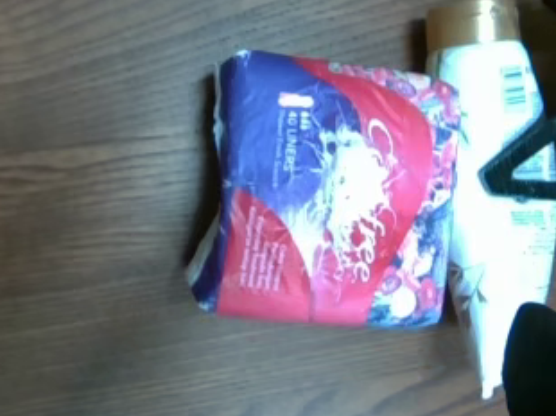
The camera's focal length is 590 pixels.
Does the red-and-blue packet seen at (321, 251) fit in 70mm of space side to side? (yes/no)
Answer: no
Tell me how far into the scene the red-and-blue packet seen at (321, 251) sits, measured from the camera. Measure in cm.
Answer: 28.0cm
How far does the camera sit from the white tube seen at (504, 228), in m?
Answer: 0.310m
